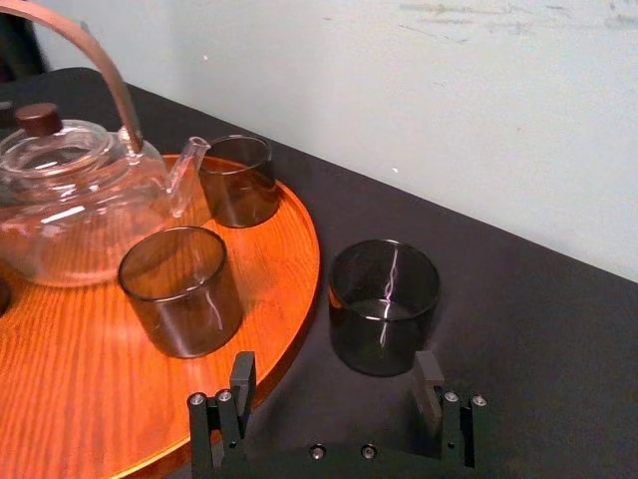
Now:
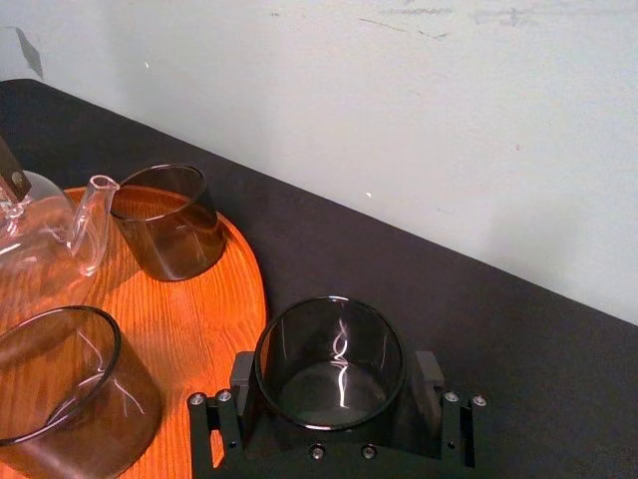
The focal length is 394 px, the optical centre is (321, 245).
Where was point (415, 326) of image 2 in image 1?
[433, 266]
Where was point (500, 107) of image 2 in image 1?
[506, 97]
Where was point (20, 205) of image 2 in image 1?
[137, 156]
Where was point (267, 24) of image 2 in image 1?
[321, 26]
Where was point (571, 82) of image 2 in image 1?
[559, 78]
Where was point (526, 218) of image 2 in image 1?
[524, 186]
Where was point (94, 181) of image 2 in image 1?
[192, 140]
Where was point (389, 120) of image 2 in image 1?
[417, 106]
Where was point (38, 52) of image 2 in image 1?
[99, 44]
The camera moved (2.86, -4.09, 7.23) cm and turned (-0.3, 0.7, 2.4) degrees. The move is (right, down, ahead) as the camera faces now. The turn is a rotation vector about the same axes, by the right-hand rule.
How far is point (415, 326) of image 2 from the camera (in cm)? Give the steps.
In image 1: (433, 266)
Lens distortion: small
Corrected for the turn = (433, 266) rotated by (0.3, -0.7, -2.4) degrees = (429, 259)
Shift in y = 259 - 326 = -67 px
Pixels from centre = 259 - 245 = 14 px
Depth = (focal length * move down - pixels from centre * move ahead) / shift = (394 * (-4.09) - 14 * 7.23) / (-67) = (-1611.46 - 101.22) / (-67) = -1712.68 / (-67) = 25.6 cm
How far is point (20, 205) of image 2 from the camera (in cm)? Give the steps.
In image 1: (137, 156)
Lens distortion: small
Corrected for the turn = (137, 156) rotated by (0.3, -0.7, -2.4) degrees = (127, 161)
Shift in x = 127 - 20 = 107 px
Pixels from centre = 127 - 321 = -194 px
Depth = (focal length * move right - pixels from centre * move ahead) / shift = (394 * 2.86 - (-194) * 7.23) / 107 = (1126.84 - (-1402.62)) / 107 = 2529.46 / 107 = 23.6 cm
